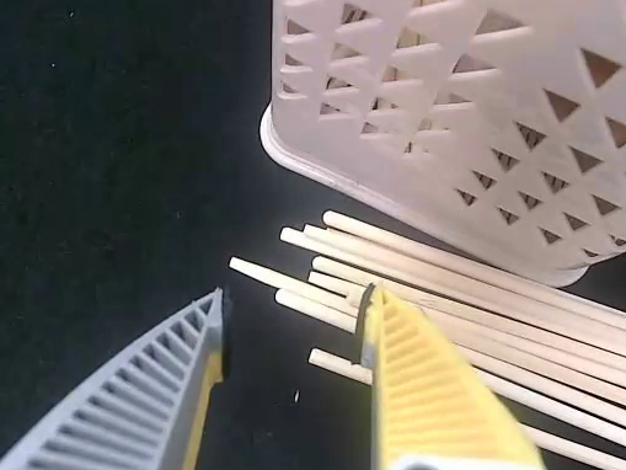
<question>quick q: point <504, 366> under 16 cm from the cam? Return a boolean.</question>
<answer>false</answer>
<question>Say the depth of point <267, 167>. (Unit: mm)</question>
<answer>Point <267, 167> sits about 230 mm away.</answer>
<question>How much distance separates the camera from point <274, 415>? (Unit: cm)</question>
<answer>Roughly 20.1 cm.</answer>
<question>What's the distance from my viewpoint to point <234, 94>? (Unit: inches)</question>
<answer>9.4 in or so.</answer>
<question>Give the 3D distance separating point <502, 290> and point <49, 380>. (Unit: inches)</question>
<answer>Just about 6.7 in.</answer>
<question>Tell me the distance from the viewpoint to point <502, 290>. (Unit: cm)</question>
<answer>Point <502, 290> sits about 21.7 cm away.</answer>
